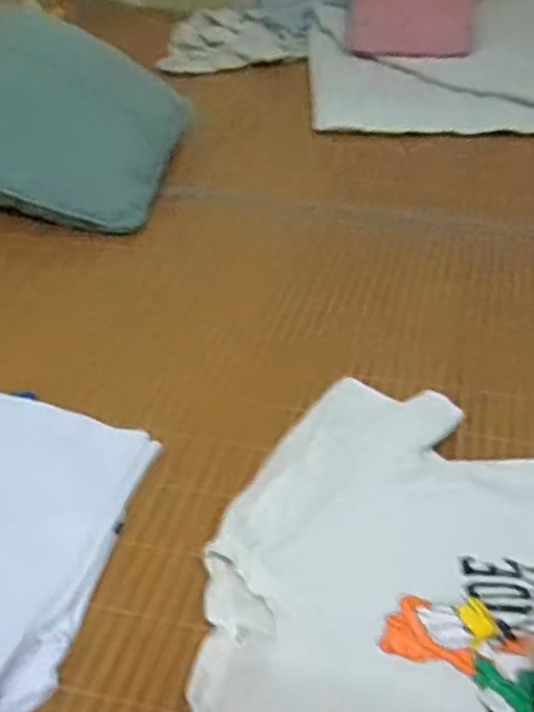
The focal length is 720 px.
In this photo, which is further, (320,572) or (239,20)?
(239,20)

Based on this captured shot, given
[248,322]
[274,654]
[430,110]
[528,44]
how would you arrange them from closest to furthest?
[274,654] < [248,322] < [430,110] < [528,44]

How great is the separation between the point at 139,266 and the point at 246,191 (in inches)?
9.40

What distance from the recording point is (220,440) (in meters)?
0.673

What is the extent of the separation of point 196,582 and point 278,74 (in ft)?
4.080

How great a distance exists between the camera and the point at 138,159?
3.372 feet

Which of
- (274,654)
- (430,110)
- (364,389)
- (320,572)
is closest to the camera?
(274,654)

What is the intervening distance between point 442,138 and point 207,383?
769 millimetres

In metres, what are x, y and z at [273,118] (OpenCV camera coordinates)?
(0.009, -0.403, 1.355)

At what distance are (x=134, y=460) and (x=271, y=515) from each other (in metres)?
0.136

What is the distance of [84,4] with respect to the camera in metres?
1.780

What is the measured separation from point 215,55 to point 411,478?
3.845 feet

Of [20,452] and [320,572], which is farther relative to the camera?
[20,452]

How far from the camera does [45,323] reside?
87.7 cm

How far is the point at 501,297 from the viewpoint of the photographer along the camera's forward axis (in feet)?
2.926

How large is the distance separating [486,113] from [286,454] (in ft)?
2.918

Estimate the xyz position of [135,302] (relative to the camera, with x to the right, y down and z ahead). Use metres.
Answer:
(-0.163, -0.063, 0.911)

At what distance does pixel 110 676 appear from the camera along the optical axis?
46.8cm

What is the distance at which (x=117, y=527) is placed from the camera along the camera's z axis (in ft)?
1.898

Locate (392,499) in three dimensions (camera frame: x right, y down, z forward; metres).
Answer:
(0.108, 0.124, 0.612)

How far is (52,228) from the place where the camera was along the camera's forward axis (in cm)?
104.2

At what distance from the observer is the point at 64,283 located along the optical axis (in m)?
0.946

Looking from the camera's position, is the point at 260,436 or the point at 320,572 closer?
the point at 320,572
